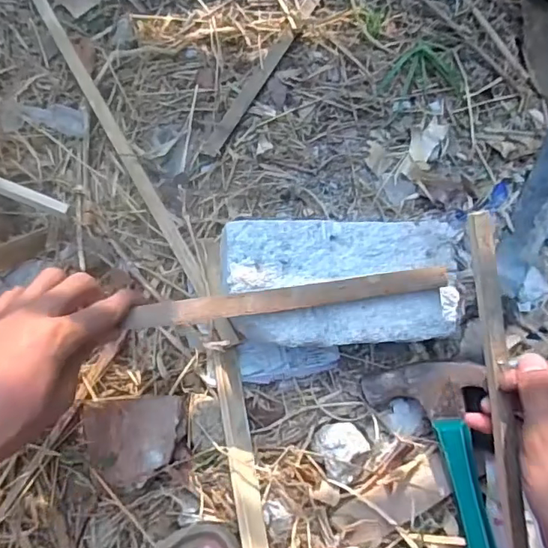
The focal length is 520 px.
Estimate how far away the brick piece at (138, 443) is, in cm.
43.2
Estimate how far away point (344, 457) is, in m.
0.43
